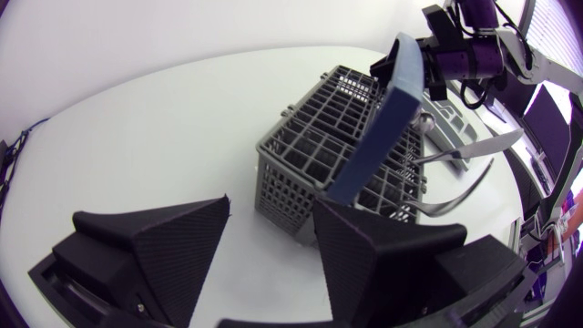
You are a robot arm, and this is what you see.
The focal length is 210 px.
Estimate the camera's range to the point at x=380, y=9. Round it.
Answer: 69 centimetres.
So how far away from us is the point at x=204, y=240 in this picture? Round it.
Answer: 8 centimetres.
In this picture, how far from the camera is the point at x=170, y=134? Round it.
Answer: 31 centimetres.
